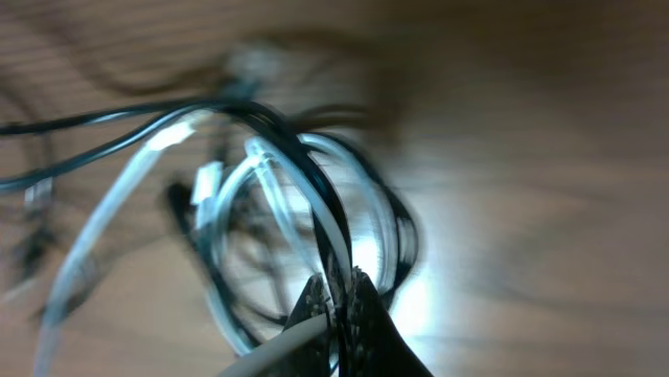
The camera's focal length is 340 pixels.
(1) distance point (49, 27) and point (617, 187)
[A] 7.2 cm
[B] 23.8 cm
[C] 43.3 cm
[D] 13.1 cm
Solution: [B] 23.8 cm
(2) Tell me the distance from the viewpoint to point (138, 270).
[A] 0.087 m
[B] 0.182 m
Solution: [B] 0.182 m
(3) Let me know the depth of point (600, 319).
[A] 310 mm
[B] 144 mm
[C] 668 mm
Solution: [B] 144 mm
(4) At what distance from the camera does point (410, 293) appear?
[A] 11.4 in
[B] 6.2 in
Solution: [B] 6.2 in
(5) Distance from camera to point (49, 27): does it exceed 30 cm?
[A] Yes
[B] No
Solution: [B] No
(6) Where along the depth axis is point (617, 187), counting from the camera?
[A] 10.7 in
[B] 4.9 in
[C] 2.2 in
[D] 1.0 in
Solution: [B] 4.9 in
